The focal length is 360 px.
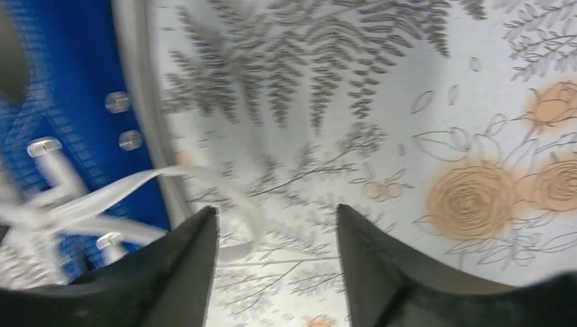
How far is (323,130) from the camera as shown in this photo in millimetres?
180

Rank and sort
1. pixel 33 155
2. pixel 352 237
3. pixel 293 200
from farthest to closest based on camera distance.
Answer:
1. pixel 293 200
2. pixel 33 155
3. pixel 352 237

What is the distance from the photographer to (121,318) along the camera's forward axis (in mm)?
60

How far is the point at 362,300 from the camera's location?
0.348 ft

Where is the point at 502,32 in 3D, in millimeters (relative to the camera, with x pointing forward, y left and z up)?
(153, -90, 55)

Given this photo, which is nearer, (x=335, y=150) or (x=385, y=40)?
(x=385, y=40)

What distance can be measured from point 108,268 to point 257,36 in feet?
0.411

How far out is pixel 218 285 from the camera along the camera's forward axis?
226mm

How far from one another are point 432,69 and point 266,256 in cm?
13.4

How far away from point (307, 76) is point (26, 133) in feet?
0.407

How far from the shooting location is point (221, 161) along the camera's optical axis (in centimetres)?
19.6

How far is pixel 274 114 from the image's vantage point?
0.182m

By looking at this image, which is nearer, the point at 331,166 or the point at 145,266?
the point at 145,266

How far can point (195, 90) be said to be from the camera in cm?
18.5

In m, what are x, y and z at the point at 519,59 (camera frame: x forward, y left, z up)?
(0.155, -0.099, 0.045)

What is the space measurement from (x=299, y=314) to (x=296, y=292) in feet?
0.057

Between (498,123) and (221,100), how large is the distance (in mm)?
133

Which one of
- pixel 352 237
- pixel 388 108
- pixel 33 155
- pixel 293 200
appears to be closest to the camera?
pixel 352 237

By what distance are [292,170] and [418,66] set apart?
0.079 metres

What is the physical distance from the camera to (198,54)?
178 millimetres

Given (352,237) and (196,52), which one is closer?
(352,237)

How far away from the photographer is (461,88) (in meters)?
0.163

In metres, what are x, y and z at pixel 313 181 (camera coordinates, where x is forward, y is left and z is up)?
(0.191, -0.013, -0.010)
